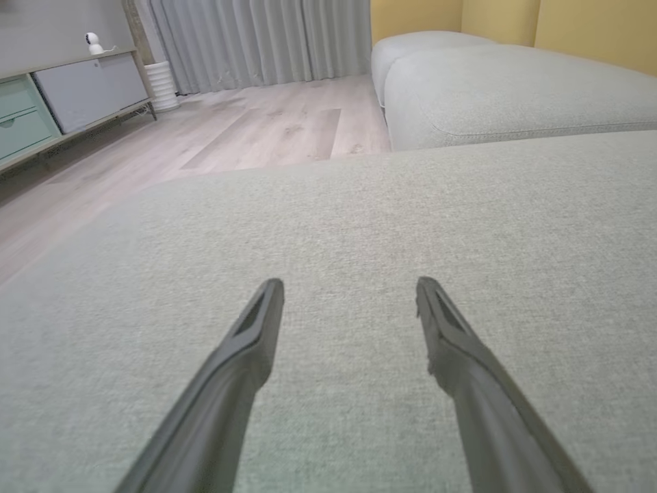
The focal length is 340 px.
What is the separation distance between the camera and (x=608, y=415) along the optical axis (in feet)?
0.394

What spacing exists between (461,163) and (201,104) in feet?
10.199

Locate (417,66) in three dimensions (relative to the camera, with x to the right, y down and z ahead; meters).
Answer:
(0.280, -0.567, 1.058)

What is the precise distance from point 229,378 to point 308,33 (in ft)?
11.962

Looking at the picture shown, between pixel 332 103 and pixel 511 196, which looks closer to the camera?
pixel 511 196

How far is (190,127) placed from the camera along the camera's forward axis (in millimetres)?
2294

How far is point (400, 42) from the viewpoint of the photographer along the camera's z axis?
1.834m

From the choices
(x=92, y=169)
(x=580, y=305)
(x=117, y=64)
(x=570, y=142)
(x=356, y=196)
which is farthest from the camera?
(x=117, y=64)

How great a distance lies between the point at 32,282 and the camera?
0.280m

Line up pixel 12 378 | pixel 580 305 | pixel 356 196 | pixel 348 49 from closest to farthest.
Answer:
1. pixel 580 305
2. pixel 12 378
3. pixel 356 196
4. pixel 348 49

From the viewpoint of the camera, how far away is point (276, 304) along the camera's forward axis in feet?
0.319

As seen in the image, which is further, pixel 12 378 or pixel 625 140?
pixel 625 140

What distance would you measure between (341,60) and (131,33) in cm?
174.4

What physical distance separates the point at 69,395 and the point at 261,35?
3652 millimetres

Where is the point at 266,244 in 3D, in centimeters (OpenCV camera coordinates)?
(-4.5, -0.1, 25.0)

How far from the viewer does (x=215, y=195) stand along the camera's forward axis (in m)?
0.358

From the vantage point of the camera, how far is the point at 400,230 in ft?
0.771

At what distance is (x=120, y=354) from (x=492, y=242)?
0.230 m

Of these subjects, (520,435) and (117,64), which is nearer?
(520,435)

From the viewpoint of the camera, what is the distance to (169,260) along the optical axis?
0.846ft

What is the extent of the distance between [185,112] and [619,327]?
311.9 cm

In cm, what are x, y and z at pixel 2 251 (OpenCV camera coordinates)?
(-110.7, 1.7, 115.4)

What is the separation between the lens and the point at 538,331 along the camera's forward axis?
0.502 ft
